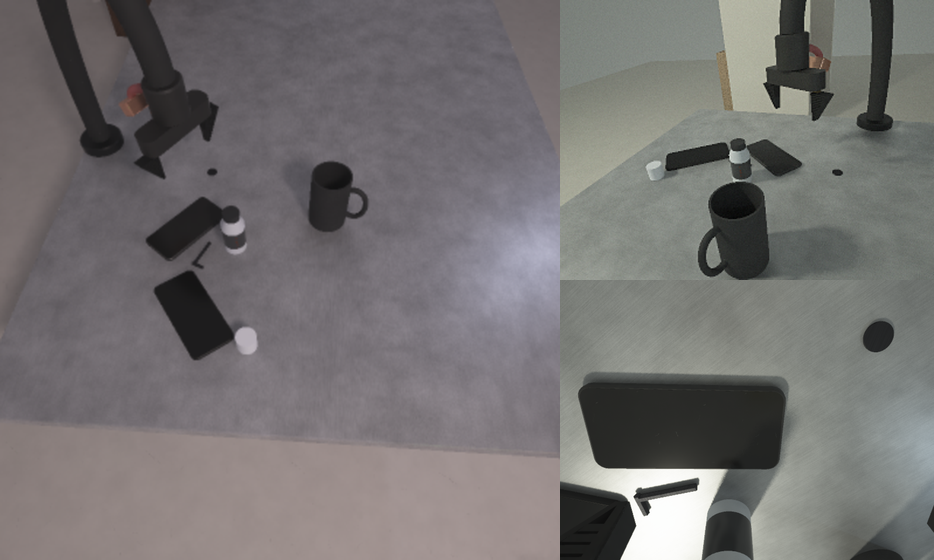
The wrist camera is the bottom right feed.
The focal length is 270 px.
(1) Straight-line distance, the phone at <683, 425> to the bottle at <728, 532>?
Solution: ~3.7 in
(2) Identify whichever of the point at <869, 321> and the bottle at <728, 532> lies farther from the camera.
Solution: the bottle at <728, 532>
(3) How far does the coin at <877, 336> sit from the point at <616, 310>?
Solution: ~7.0 in
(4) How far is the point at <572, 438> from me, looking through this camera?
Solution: ~8.4 in
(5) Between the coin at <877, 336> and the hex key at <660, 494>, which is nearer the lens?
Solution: the coin
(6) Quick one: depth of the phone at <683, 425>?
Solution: ~8.0 in
